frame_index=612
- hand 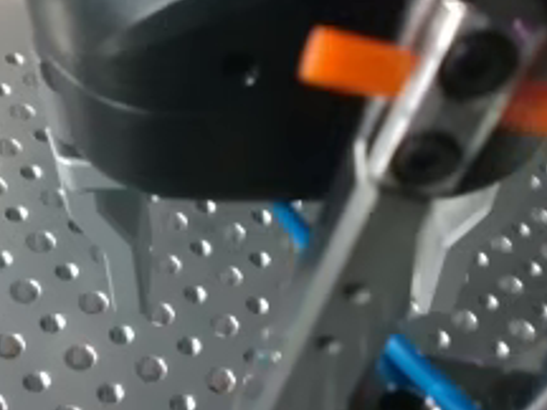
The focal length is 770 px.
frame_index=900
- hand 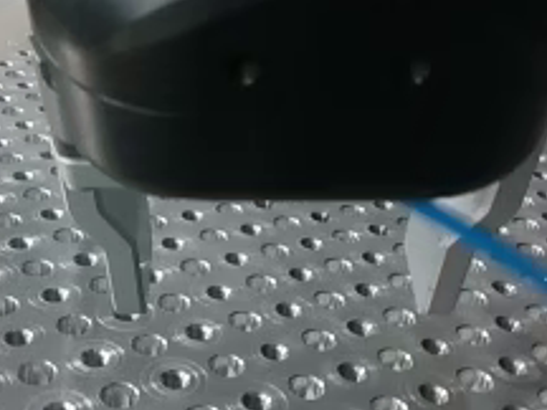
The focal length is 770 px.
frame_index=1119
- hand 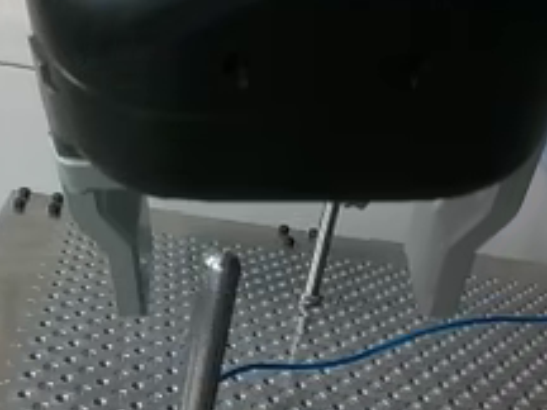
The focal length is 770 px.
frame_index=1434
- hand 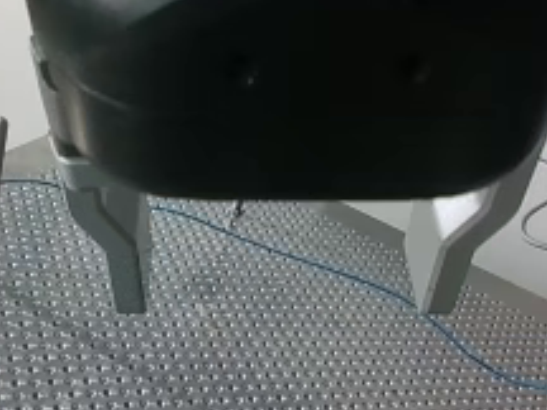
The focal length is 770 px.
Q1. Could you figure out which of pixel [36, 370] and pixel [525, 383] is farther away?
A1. pixel [525, 383]

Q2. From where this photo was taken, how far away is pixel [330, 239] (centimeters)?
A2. 95.9cm

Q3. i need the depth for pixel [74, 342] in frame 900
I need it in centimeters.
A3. 18.4cm

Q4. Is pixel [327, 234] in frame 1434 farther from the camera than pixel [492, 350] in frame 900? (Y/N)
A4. Y

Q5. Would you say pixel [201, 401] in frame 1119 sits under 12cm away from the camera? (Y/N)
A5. N

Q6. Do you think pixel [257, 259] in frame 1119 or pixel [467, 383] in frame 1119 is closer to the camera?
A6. pixel [467, 383] in frame 1119

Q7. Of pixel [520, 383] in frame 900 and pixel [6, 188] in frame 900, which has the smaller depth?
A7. pixel [520, 383] in frame 900

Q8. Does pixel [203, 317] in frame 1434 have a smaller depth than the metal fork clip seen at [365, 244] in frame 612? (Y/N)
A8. N

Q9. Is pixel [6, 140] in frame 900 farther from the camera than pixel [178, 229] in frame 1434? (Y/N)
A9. N

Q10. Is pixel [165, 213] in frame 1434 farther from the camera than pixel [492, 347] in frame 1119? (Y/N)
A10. Y

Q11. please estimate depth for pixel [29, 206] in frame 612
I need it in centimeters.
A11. 24.5cm

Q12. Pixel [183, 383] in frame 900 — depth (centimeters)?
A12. 17.8cm

